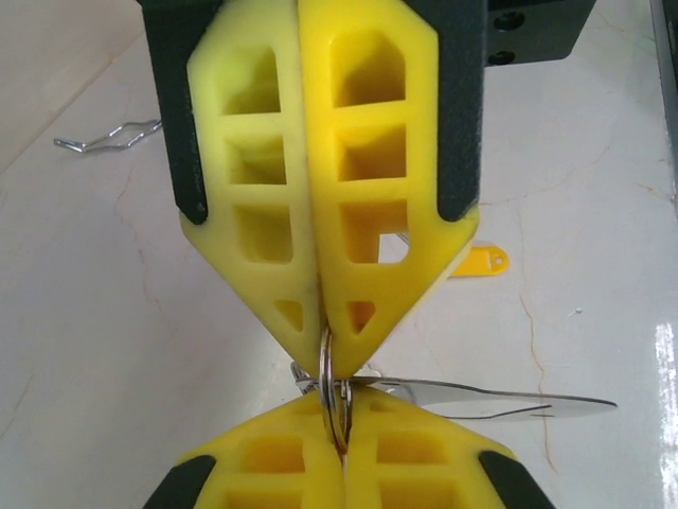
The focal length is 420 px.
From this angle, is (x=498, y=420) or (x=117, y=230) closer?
(x=498, y=420)

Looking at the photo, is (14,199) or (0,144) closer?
(14,199)

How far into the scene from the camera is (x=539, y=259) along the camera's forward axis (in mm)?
263

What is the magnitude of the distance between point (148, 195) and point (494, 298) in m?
0.337

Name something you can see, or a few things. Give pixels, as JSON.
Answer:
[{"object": "keyring", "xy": [337, 398]}]

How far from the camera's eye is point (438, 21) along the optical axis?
0.181 ft

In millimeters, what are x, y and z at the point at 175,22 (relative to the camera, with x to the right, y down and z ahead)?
(-25, -36, 64)

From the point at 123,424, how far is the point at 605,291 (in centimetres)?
31.2

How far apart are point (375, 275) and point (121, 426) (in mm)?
276

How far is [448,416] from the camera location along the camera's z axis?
0.223 m

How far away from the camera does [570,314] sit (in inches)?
9.37

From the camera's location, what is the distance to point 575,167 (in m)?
0.298

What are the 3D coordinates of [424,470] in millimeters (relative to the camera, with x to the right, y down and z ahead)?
(12, 32, 61)

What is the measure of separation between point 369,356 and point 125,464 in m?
0.255

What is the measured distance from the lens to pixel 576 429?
20.4cm

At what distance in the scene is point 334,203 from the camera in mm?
65

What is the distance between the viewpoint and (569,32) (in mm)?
93

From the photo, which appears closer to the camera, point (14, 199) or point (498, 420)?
point (498, 420)
